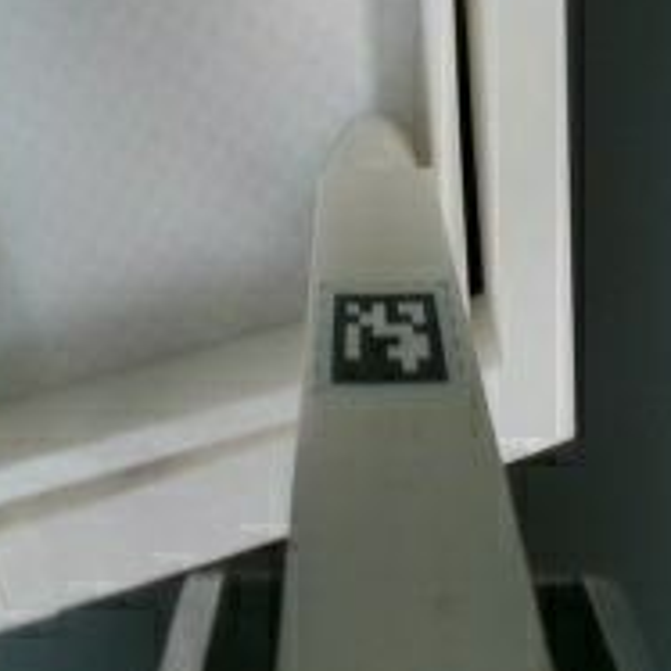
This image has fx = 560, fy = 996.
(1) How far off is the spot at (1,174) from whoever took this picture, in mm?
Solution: The camera is 182 millimeters from the spot at (1,174).
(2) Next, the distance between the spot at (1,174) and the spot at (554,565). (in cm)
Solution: Roughly 20.7 centimeters in a straight line.
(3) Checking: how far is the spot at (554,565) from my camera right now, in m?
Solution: Somewhere near 0.217 meters.
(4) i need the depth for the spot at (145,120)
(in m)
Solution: 0.177 meters.
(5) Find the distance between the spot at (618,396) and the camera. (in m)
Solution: 0.197 meters, roughly.
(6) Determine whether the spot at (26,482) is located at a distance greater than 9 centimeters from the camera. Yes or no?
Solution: Yes.
